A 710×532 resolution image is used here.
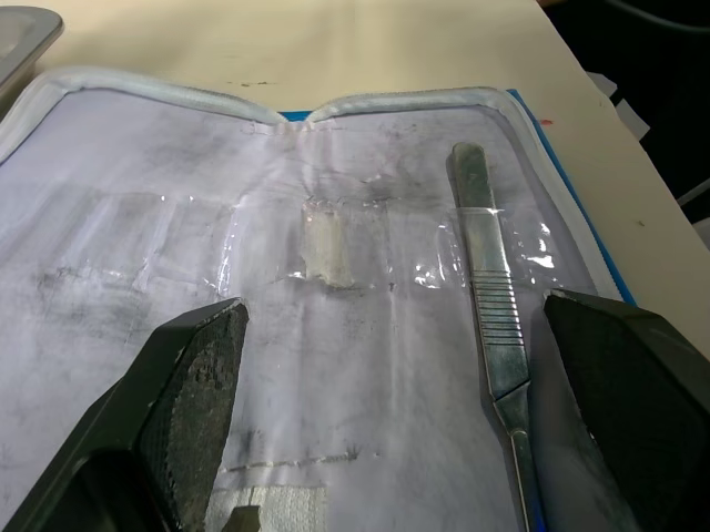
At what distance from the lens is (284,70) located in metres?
0.220

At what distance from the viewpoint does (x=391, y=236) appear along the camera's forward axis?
125 mm

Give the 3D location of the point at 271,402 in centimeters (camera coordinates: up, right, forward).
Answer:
(-2.9, -1.8, 9.2)

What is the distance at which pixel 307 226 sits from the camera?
128mm

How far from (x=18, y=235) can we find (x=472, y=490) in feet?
0.423

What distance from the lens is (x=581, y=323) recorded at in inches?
3.32

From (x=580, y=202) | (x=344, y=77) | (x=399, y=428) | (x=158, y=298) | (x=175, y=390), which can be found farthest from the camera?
(x=344, y=77)

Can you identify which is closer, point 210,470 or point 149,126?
point 210,470

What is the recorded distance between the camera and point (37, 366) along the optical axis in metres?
0.095

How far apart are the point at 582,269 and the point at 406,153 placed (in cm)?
6.9

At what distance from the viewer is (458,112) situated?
0.165 metres

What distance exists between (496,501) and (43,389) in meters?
0.094

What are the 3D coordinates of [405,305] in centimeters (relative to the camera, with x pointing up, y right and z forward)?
(-1.0, 1.2, 11.0)

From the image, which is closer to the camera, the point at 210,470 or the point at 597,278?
the point at 210,470

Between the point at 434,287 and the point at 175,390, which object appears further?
the point at 434,287

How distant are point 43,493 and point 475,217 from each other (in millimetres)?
113

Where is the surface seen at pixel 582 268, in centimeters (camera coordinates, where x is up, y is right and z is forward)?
(-0.1, 5.8, 11.2)

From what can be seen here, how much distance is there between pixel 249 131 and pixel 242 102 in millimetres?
19

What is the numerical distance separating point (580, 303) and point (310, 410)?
0.058 metres

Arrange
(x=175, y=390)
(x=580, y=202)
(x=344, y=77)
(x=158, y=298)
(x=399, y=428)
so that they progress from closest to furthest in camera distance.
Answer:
(x=175, y=390) < (x=399, y=428) < (x=158, y=298) < (x=580, y=202) < (x=344, y=77)

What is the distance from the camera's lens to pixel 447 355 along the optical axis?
100 millimetres

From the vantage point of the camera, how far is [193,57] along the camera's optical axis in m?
0.226

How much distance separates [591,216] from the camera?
13.3 centimetres
